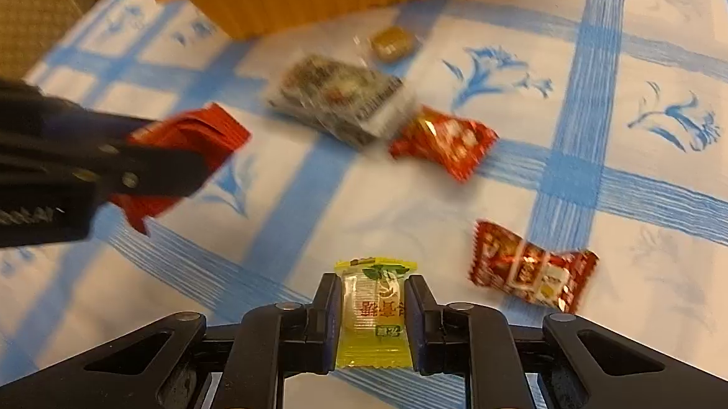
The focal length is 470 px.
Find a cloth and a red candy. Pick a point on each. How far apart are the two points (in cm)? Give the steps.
Cloth: pixel (668, 74), depth ≈ 23.2 cm
Red candy: pixel (458, 144), depth ≈ 21.3 cm
Gap across the image ≈ 14.4 cm
Depth gap = 23.2 - 21.3 = 1.9 cm
Total distance = sqrt(gap across the image^2 + depth gap^2) = sqrt(14.4^2 + 1.9^2) = 14.5 cm
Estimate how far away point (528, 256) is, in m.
0.174
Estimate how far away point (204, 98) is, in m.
0.292
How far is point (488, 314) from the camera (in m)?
0.092
